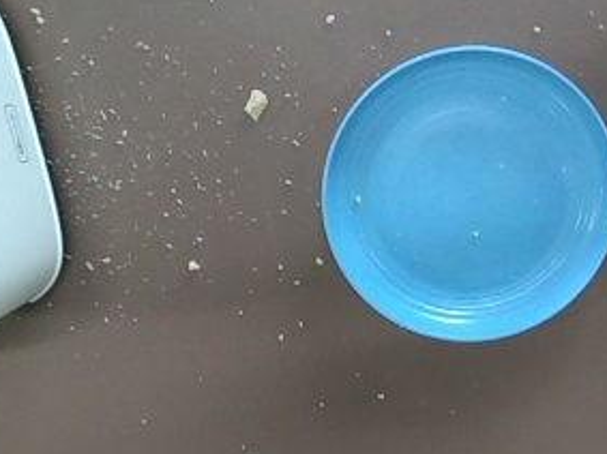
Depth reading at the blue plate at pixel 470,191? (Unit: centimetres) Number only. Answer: 55.9
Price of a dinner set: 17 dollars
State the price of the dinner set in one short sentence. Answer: The dinner set costs 17 dollars.
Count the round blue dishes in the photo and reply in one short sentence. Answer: There is one round blue dish.
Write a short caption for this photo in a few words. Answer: Blue plate and scattered crumbs
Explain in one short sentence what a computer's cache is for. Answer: A cache stores frequently used data so it can be accessed faster.
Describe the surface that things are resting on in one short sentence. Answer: They are on a plain brown surface.
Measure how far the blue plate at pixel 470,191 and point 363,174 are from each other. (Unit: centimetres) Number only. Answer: 7.4
